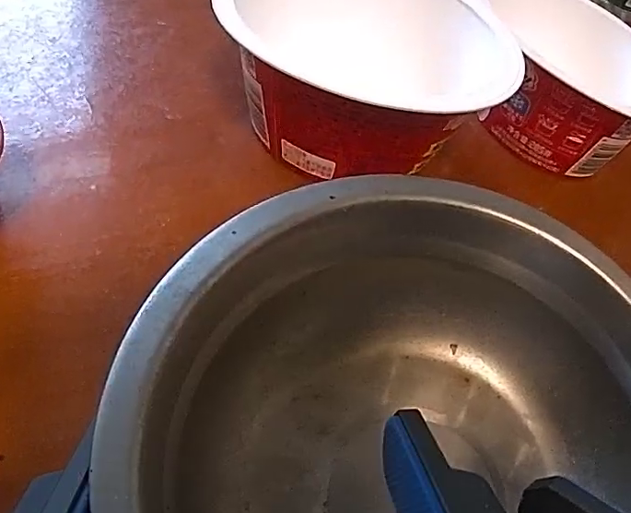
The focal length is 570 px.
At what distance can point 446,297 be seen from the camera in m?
0.151

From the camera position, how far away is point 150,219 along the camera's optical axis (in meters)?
0.178

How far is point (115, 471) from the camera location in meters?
0.087

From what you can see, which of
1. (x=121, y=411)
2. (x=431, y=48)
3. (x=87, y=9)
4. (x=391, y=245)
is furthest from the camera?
(x=87, y=9)

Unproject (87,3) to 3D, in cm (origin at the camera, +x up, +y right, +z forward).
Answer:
(13.1, -11.3, 25.2)

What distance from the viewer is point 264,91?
0.580 feet

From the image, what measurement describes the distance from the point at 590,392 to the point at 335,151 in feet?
0.355

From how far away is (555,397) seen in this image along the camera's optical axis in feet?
0.480

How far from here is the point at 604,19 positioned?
0.804 feet

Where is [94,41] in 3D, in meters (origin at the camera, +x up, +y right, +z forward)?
(0.100, -0.099, 0.232)

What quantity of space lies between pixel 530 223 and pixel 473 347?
38mm

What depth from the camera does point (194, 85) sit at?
0.223 m

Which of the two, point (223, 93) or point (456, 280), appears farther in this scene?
point (223, 93)

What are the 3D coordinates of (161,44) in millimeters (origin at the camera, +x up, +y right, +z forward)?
(97, -68, 238)

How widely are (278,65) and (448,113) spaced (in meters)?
0.049

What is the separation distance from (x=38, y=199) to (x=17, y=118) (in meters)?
0.046

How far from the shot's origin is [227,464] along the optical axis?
0.123 m

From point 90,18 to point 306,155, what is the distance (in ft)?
0.468

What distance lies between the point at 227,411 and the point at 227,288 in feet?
0.097

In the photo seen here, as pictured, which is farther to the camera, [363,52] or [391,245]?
[363,52]

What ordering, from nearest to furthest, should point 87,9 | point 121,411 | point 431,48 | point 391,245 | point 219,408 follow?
point 121,411
point 219,408
point 391,245
point 431,48
point 87,9

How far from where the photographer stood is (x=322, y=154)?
0.613 feet

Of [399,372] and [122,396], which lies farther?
[399,372]
